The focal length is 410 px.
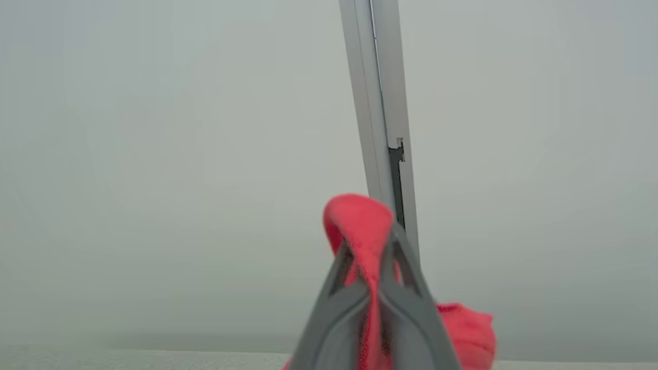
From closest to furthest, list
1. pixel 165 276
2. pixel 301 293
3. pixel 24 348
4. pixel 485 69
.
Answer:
pixel 485 69, pixel 24 348, pixel 301 293, pixel 165 276

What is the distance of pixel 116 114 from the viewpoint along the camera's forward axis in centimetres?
67.3

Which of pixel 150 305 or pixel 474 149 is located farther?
pixel 150 305

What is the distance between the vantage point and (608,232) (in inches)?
20.49

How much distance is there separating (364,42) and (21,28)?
52.2 centimetres

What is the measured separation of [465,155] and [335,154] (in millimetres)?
183

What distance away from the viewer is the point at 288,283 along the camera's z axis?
70.1 centimetres

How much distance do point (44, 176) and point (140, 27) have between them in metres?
0.343

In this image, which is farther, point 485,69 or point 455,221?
point 455,221

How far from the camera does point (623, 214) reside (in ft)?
1.662

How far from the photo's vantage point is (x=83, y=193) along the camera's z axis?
0.749 m

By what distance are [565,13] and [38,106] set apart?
78.0 cm

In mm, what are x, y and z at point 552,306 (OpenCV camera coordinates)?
(344, 186, 584)

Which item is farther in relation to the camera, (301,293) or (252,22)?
(301,293)

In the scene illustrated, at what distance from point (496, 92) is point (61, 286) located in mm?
882

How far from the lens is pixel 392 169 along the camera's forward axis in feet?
1.925

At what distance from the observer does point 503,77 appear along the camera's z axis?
49.5 centimetres

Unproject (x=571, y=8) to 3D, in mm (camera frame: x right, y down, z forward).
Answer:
(276, -203, 445)

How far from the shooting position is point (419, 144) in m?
0.559

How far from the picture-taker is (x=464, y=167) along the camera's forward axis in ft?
1.806

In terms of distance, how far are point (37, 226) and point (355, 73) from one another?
66.9 centimetres

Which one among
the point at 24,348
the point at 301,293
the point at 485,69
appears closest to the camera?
the point at 485,69

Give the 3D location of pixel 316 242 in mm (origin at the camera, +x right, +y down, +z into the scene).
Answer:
(-18, 92, 659)
